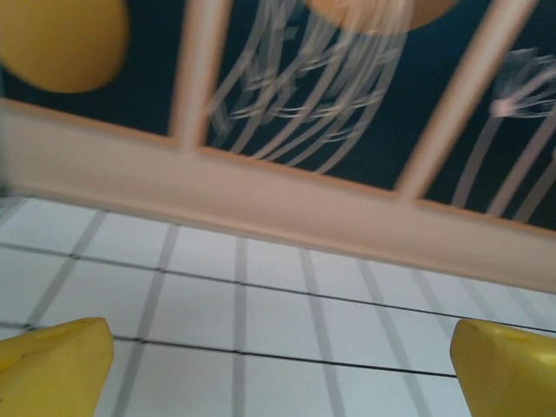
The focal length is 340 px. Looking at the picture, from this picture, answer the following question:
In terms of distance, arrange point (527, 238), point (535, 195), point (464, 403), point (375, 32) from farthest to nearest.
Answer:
point (527, 238)
point (535, 195)
point (375, 32)
point (464, 403)

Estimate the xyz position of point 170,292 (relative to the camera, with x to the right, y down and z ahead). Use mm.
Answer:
(-122, 94, 396)

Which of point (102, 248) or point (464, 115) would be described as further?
point (464, 115)

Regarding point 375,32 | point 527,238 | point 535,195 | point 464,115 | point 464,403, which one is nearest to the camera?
point 464,403

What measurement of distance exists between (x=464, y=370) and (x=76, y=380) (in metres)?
0.10

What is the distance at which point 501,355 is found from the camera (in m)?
0.07

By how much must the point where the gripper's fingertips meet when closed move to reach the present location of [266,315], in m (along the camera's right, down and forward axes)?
(-0.013, 0.091, 0.314)

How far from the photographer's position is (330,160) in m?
0.51

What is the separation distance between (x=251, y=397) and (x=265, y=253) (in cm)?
21.6

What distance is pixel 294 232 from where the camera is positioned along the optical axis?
567 mm

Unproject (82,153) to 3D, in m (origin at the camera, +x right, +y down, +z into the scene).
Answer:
(-0.272, -0.080, 0.478)

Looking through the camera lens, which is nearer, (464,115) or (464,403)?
(464,403)

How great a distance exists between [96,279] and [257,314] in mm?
186

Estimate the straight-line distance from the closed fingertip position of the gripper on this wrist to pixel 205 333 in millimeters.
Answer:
297

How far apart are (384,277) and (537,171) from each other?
0.29 metres

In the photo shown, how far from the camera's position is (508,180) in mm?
544

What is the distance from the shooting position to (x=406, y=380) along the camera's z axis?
0.39 metres

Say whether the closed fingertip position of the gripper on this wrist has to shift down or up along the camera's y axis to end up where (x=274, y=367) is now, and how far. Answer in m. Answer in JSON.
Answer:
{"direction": "down", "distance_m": 0.128}

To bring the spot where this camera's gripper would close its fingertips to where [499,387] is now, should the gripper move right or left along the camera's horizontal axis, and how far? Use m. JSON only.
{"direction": "right", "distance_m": 0.048}

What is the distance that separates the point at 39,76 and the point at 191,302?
1.103ft

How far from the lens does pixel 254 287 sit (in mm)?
441

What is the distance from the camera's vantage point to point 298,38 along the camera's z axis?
41.8 centimetres

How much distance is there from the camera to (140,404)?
0.944 ft

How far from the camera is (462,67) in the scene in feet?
1.47

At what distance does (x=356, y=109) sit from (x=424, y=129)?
0.350 feet

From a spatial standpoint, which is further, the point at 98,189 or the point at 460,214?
the point at 460,214

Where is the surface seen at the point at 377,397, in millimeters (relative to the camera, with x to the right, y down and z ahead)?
(106, 196, 358)
